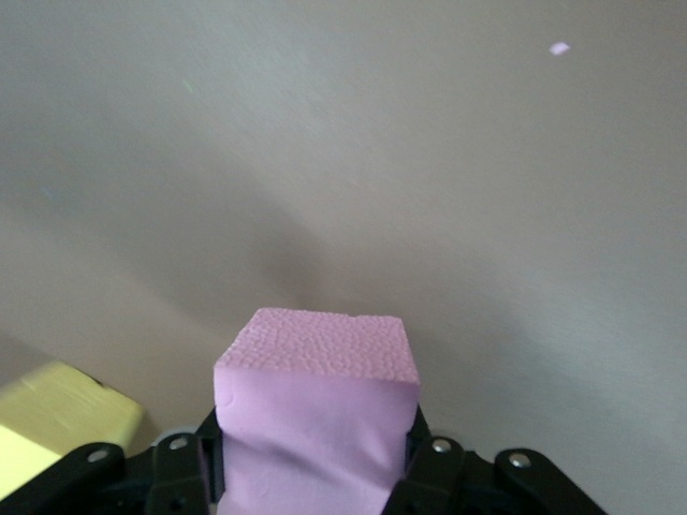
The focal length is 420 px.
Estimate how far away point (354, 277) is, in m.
0.250
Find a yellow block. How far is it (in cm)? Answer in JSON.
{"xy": [56, 410], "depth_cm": 22.8}
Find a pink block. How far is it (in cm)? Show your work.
Location: (318, 388)
Edge pixels: (217, 411), (414, 411)
Apparent size = 414 − 217 = 197 px
Real size ≈ 5.9 cm
Distance = focal length × real size ÷ apparent size = 420 × 5.9 ÷ 197 = 12.6 cm
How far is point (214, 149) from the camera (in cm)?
24.0
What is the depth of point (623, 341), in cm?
25.2
